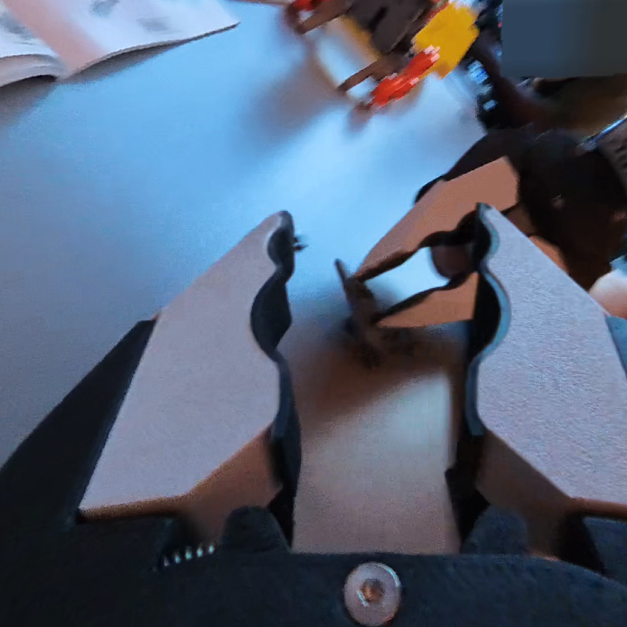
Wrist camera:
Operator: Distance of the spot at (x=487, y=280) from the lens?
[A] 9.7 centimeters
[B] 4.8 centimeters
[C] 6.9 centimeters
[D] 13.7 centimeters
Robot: [A]
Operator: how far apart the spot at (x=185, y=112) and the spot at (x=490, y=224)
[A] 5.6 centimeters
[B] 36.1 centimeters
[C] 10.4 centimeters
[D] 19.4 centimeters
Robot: [D]
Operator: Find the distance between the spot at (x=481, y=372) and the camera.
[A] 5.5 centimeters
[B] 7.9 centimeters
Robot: [B]
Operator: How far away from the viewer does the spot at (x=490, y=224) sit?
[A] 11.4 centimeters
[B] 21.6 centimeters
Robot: [A]
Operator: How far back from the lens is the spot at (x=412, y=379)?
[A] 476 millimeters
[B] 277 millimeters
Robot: [B]
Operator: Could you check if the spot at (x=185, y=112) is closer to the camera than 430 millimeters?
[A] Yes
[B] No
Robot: [A]
